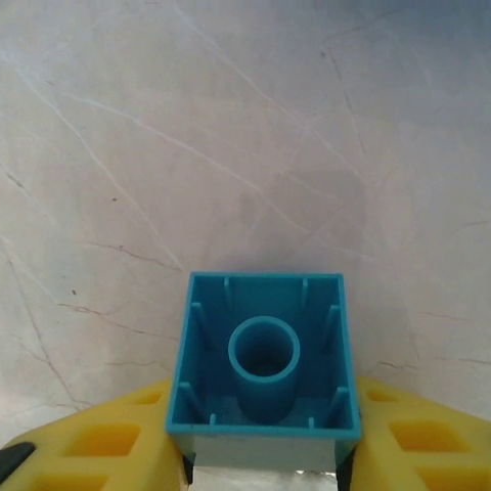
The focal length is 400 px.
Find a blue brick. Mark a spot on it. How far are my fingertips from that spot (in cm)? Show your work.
Where the fingertips would meet: pixel (263, 398), depth ≈ 9.3 cm
Blue brick: pixel (265, 398), depth ≈ 7.4 cm
Ahead = object depth - fingertip depth = 7.4 - 9.3 = -1.9 cm
Right of the fingertips ≈ 0.0 cm
Down from the fingertips ≈ -0.7 cm
Total distance = sqrt(ahead^2 + right^2 + down^2) = sqrt((-1.9)^2 + 0.0^2 + (-0.7)^2) = 2.0 cm
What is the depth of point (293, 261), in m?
0.093
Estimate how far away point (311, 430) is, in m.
0.065
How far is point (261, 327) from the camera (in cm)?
7.7
